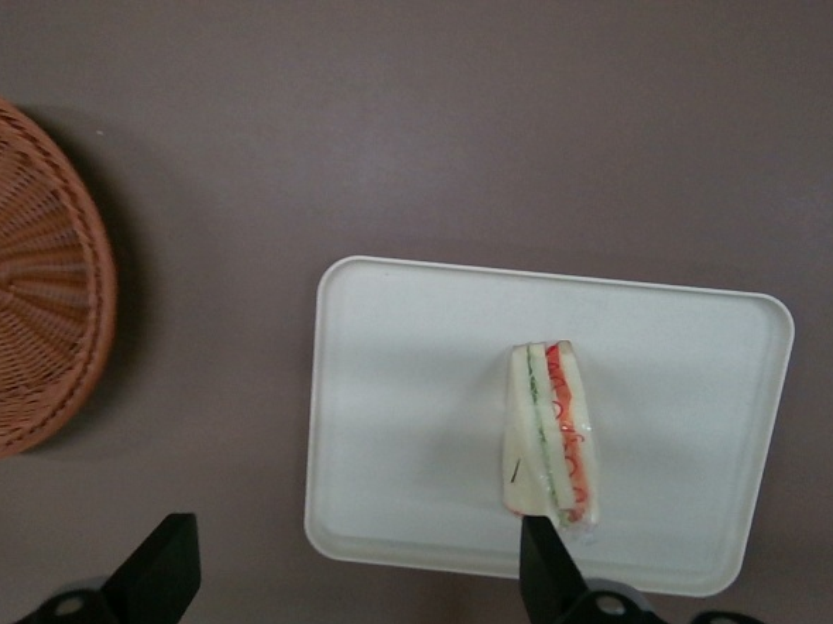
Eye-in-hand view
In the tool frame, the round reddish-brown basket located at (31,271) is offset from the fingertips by 28.7 cm to the left, 6.5 cm up and 29.2 cm forward.
